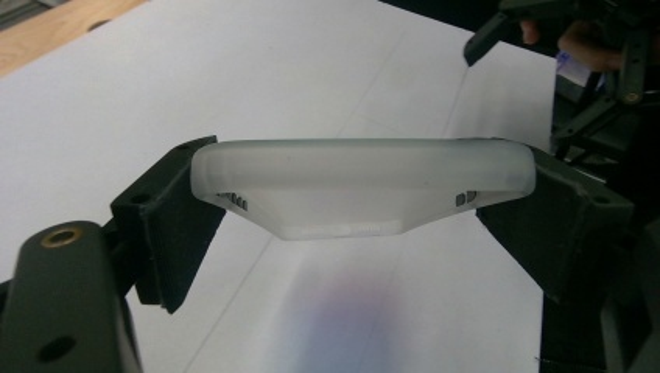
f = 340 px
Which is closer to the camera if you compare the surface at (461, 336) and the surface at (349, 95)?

surface at (461, 336)

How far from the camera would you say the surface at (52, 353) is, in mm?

48

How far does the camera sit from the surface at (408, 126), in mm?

342

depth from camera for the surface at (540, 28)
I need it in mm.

257

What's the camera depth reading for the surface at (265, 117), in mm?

324

